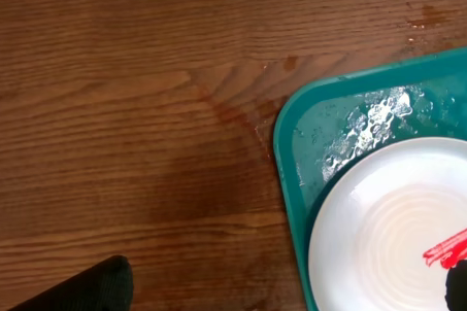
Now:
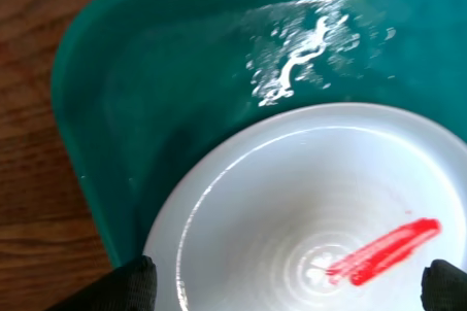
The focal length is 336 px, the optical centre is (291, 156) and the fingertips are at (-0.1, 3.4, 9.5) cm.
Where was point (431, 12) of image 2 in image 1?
out of view
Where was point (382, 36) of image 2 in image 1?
[447, 103]
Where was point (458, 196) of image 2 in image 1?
out of view
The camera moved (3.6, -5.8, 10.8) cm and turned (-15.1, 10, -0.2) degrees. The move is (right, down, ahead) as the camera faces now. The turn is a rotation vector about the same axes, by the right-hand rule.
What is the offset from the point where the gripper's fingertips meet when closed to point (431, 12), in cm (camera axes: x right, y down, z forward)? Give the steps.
Same point in image 1: out of view, so can't triangulate
Depth by eye ≈ 15.9 cm
Right of the camera = (x − centre x) × depth / focal length = (431 − 291) × 15.9 / 336 = 6.6 cm
Down from the camera = (y − centre y) × depth / focal length = (12 − 156) × 15.9 / 336 = -6.8 cm
From the fingertips = (right, down, depth) − fingertips = (6.6, -6.8, 15.9) − (-0.1, 3.4, 9.5) = (6.7, -10.2, 6.4) cm
Is that point where the fingertips would close? no
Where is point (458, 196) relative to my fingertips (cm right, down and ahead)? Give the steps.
Same point in image 1: out of view, so can't triangulate
Depth by eye ≈ 17.6 cm
Right of the camera = (x − centre x) × depth / focal length = (458 − 291) × 17.6 / 336 = 8.7 cm
Down from the camera = (y − centre y) × depth / focal length = (196 − 156) × 17.6 / 336 = 2.1 cm
From the fingertips = (right, down, depth) − fingertips = (8.7, 2.1, 17.6) − (-0.1, 3.4, 9.5) = (8.8, -1.3, 8.1) cm
Is that point where the fingertips would close? no
